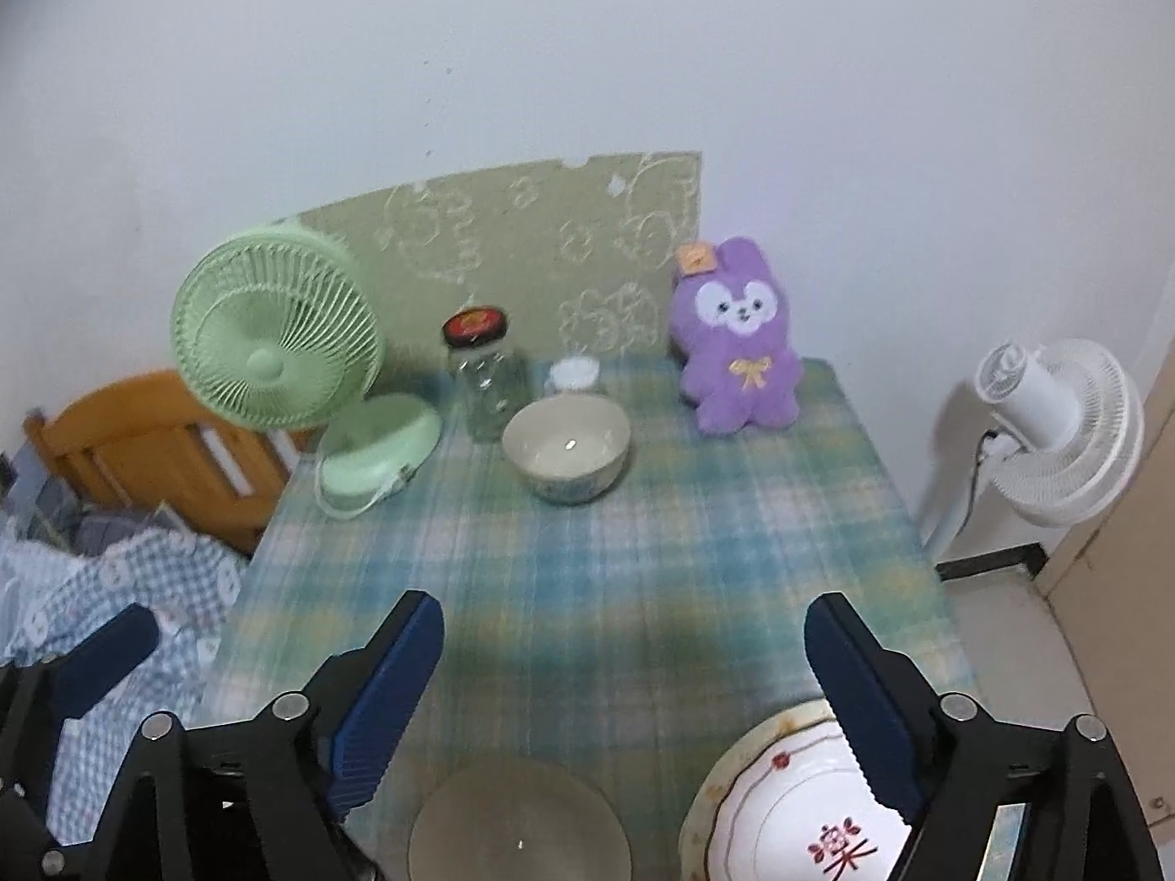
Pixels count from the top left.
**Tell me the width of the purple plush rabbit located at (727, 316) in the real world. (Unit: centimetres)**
I'd say 12.3 centimetres.

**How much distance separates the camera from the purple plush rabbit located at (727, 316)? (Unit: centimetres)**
It's roughly 53.3 centimetres from the lens.

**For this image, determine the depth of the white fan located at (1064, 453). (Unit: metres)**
The white fan located at (1064, 453) sits about 0.523 metres away.

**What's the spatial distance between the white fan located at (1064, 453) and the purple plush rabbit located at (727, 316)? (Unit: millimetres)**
Close to 516 millimetres.

